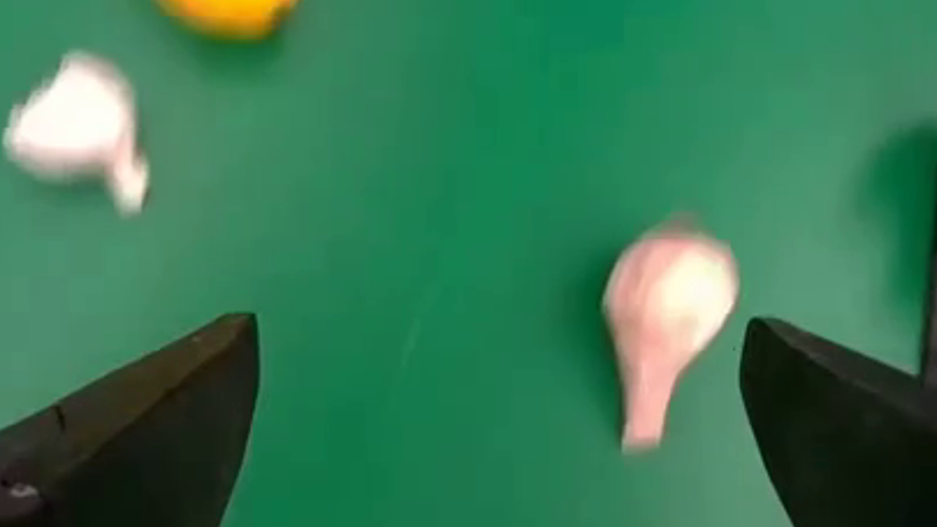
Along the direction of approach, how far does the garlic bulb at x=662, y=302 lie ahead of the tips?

4.6 in

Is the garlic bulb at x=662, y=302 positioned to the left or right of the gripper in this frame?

right

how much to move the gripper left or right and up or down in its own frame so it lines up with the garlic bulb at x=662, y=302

right by 2.7 in, down by 1.9 in

